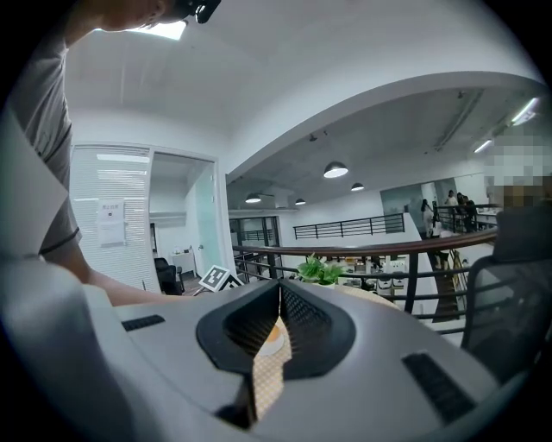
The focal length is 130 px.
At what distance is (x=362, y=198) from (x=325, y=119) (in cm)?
607.9

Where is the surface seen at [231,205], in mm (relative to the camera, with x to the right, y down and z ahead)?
(-1875, -522, 4976)

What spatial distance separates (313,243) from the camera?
7.824 meters

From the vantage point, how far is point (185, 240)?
3794 millimetres

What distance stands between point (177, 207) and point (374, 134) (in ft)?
22.059

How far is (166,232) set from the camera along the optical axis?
339.5cm

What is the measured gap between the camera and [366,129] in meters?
2.852

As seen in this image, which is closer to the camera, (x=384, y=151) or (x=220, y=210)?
(x=220, y=210)

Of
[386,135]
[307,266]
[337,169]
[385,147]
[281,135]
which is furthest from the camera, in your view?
[385,147]

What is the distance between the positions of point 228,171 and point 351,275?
2186mm

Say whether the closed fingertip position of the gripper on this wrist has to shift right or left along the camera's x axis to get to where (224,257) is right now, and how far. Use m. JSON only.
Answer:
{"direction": "left", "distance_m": 0.789}

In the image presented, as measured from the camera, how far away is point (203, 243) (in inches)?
89.70

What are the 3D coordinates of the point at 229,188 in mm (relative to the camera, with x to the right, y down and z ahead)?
(-1951, -1211, 4933)

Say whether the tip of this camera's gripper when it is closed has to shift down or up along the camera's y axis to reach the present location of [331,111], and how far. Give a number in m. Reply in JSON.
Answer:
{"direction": "up", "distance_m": 1.017}

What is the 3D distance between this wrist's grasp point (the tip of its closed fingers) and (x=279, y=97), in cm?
192.1

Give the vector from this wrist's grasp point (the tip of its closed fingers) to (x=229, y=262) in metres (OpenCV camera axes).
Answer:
(-0.730, 0.593, 1.731)

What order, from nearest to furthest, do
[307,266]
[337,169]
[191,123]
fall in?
[307,266] → [191,123] → [337,169]

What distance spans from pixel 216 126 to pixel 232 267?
240.6 centimetres

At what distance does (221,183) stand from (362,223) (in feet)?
21.746

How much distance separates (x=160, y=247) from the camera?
3.184 metres

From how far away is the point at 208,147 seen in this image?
70.53 inches

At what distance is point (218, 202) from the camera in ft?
6.063

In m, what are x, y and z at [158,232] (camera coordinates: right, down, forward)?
(-3.768, 0.426, 3.203)

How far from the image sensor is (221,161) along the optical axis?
1944mm

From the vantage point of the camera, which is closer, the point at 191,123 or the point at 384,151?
the point at 191,123

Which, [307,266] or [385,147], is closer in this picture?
[307,266]

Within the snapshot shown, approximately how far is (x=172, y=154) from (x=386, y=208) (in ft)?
24.806
